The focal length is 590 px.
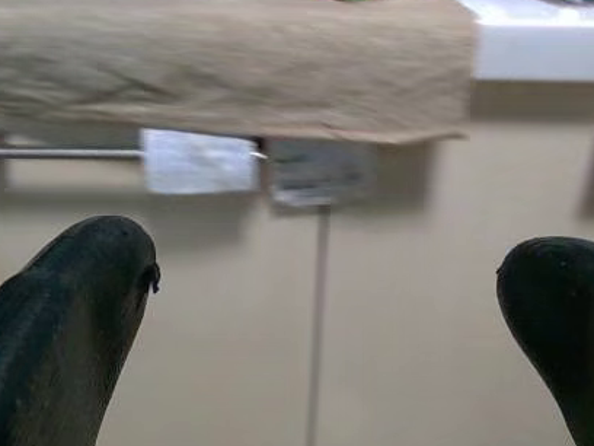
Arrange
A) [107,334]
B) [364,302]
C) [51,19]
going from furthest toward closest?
1. [364,302]
2. [51,19]
3. [107,334]

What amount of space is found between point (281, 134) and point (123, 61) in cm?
10.5

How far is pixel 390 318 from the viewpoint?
488 mm

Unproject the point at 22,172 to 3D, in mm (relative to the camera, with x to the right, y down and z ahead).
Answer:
(-191, -35, 399)

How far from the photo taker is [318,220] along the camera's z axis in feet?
1.421

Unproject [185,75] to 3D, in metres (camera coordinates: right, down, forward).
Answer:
(-0.068, -0.090, 0.350)

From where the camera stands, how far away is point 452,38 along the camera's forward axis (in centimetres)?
33.9

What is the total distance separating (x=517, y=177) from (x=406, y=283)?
4.65 inches

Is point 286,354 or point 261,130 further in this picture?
point 286,354

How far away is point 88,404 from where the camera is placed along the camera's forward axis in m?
0.077

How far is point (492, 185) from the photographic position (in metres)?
0.421

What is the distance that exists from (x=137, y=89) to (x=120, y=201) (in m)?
0.094

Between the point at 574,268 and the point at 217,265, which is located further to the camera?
the point at 217,265

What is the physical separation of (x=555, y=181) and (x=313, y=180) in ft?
0.575

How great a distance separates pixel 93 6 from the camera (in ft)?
1.157

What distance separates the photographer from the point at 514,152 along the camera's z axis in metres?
0.406

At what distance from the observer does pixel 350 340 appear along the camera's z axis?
500mm

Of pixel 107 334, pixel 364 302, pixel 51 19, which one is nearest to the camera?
pixel 107 334

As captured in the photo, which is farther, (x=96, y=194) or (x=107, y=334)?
(x=96, y=194)

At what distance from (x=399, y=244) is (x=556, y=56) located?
0.169 m

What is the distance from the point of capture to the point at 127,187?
1.339ft

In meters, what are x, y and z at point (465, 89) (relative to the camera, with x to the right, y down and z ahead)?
(0.100, -0.080, 0.349)

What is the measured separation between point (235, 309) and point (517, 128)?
253mm
